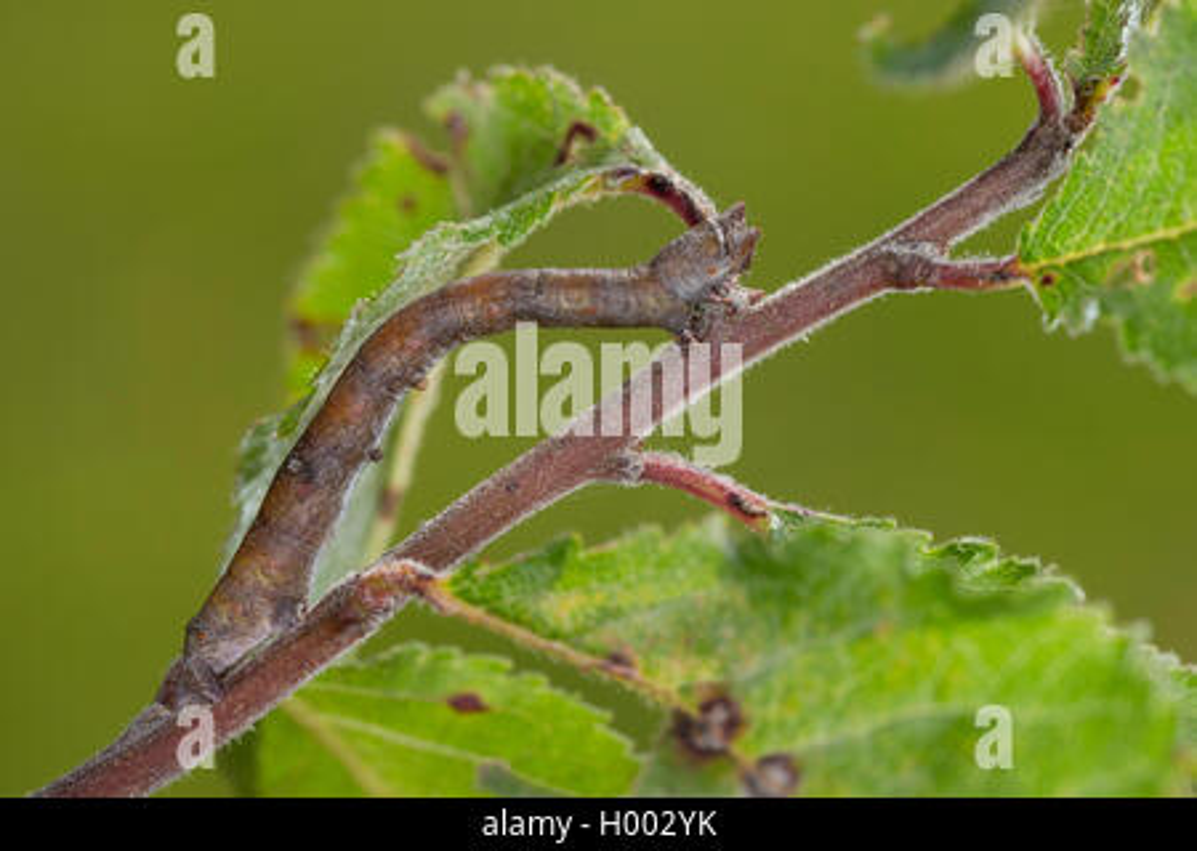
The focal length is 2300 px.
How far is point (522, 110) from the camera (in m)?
0.147
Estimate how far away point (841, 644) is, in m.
0.099
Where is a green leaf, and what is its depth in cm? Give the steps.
Pixel: (849, 663)
Opposite edges: (450, 589), (1179, 716)
Apparent size = √((1179 - 450)² + (716 - 589)²) = 740 px
Real size ≈ 3.2 cm
Distance from the camera = focal length · real size / apparent size = 2300 · 3.2 / 740 = 9.9 cm
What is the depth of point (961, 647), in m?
0.097
